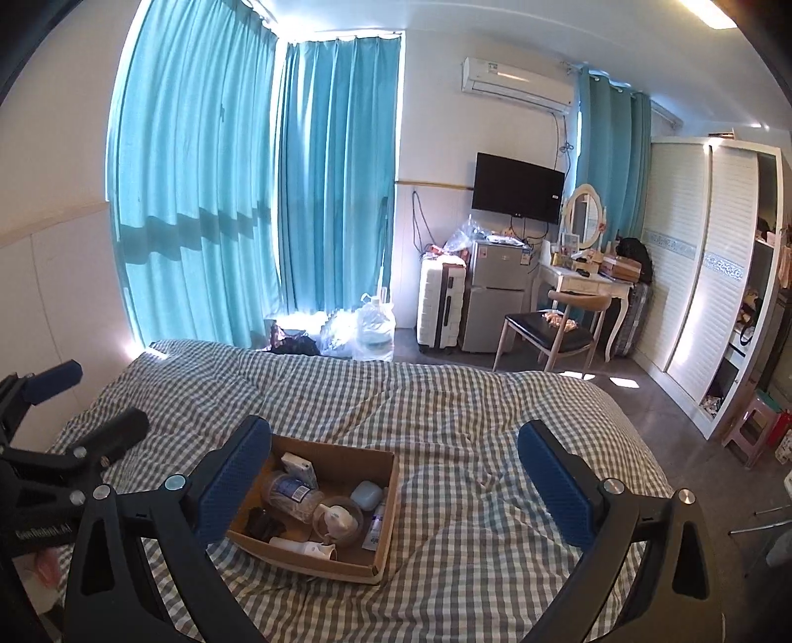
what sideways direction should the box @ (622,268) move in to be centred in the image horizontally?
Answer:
left
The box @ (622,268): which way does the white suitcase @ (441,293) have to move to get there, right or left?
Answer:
right
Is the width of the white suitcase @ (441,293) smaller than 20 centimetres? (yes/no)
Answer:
No.
